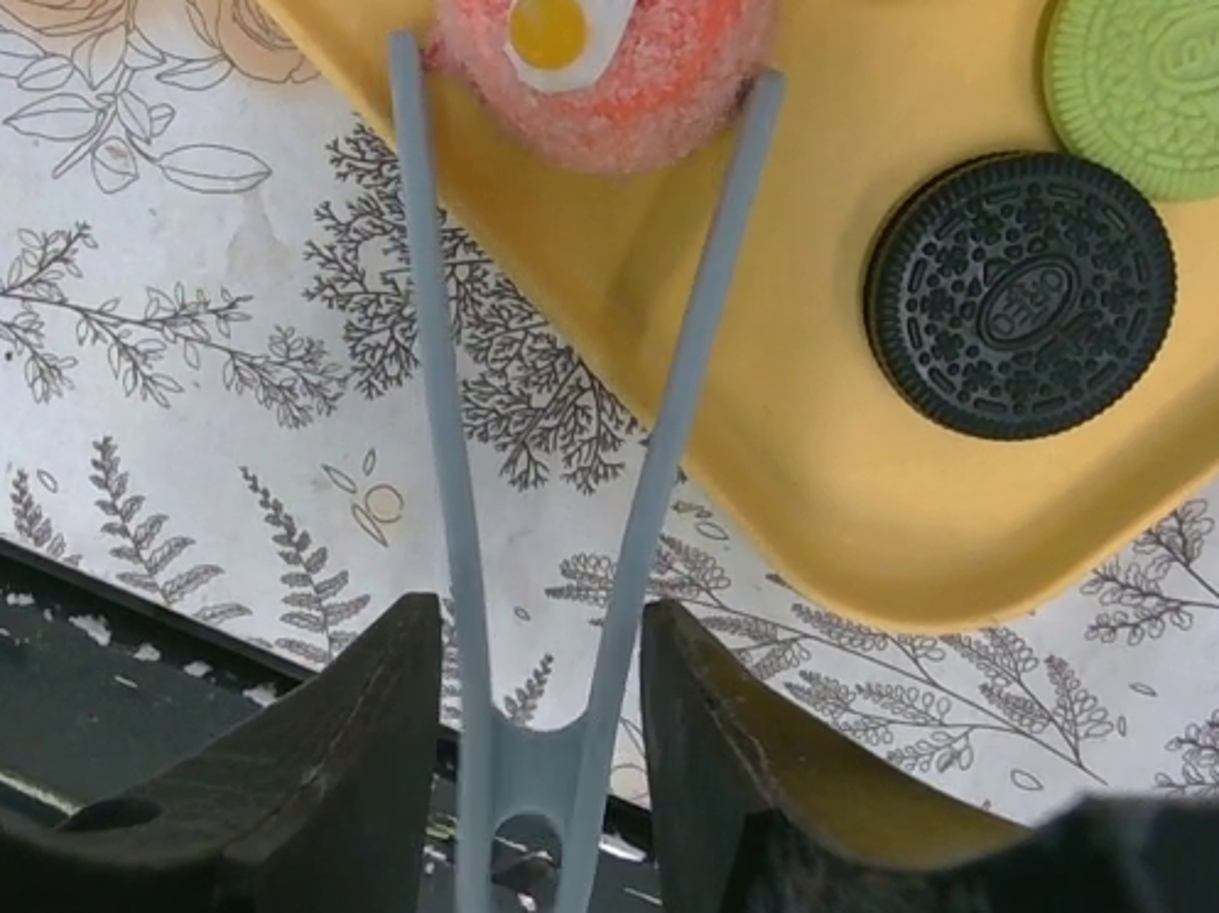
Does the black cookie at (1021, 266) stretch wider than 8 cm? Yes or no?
no

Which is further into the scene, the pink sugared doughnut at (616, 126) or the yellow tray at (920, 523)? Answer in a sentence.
In terms of distance to the camera, between the pink sugared doughnut at (616, 126) and the yellow tray at (920, 523) the larger belongs to the yellow tray.

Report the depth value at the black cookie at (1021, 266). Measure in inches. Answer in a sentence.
Seen from the camera, the black cookie at (1021, 266) lies at a depth of 6 in.

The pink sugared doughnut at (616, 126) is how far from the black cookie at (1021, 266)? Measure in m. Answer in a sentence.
The real-world distance between the black cookie at (1021, 266) and the pink sugared doughnut at (616, 126) is approximately 0.07 m.

